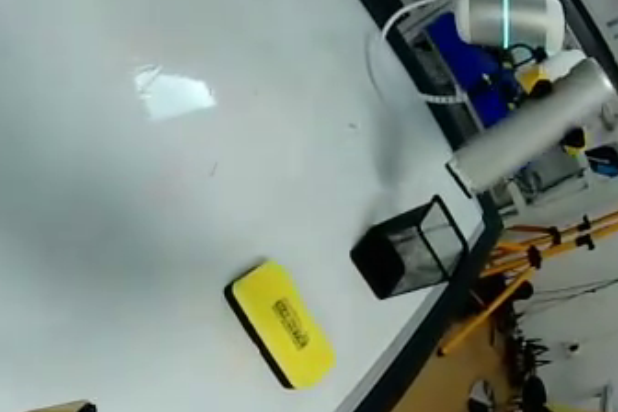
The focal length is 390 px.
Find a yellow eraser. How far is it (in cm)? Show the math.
Position in the image: (263, 298)
Edges: (249, 273), (316, 381)
Size in the image = sqrt((316 - 249)**2 + (381 - 273)**2) = 127 px
Real size ~ 10.9 cm
Depth = focal length * real size / size in the image = 390 * 10.9 / 127 = 33.5 cm
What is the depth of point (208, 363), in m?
0.29
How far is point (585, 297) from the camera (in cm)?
218.5
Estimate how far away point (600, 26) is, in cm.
130.8
